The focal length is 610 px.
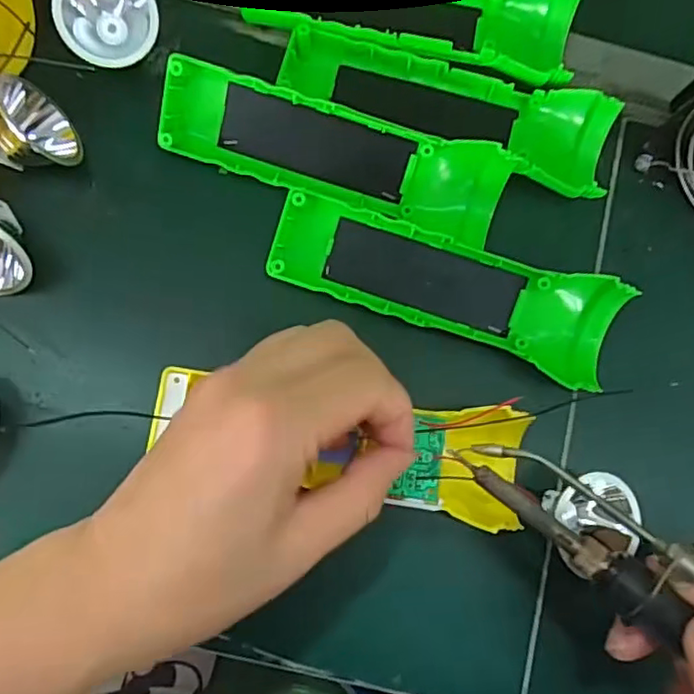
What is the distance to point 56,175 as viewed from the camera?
29.0 centimetres

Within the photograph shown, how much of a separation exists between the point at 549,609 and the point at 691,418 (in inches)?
4.69

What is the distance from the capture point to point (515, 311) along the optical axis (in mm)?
286

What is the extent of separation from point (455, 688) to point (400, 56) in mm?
294

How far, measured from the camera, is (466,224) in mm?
301

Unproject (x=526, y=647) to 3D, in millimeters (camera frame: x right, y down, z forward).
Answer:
(81, 136, 276)

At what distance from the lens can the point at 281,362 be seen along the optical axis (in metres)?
0.207

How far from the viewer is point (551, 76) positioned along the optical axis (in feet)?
0.949

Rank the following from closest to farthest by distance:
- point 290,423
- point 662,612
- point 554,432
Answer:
point 290,423
point 662,612
point 554,432

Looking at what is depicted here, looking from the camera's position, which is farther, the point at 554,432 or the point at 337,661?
the point at 554,432

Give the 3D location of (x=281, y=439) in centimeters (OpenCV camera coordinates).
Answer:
(-2.0, 2.8, 18.1)

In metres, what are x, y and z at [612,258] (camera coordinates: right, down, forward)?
(0.134, -0.045, 0.305)

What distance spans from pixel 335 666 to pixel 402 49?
287 millimetres

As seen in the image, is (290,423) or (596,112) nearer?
(290,423)

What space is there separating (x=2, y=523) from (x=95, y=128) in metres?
0.189

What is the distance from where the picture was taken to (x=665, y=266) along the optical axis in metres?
0.303

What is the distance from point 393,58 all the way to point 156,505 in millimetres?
233

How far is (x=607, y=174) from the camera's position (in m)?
0.313

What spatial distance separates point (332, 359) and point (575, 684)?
0.195m

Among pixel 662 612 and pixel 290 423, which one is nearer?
pixel 290 423

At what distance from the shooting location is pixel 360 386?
201 millimetres

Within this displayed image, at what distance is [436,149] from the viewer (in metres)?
0.272

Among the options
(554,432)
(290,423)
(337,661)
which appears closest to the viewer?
(290,423)
